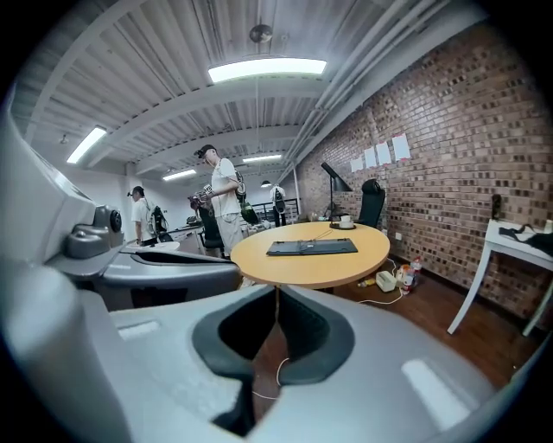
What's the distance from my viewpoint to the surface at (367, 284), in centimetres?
122.9 centimetres or so.
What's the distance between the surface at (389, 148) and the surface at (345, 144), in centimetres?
They're about 94.8 centimetres apart.
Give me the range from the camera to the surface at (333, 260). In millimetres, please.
The depth is 503 millimetres.
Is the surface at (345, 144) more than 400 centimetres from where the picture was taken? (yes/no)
No.
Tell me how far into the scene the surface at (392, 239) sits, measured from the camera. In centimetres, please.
Approximately 148.5 centimetres.
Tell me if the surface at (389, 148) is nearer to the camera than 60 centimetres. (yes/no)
No.
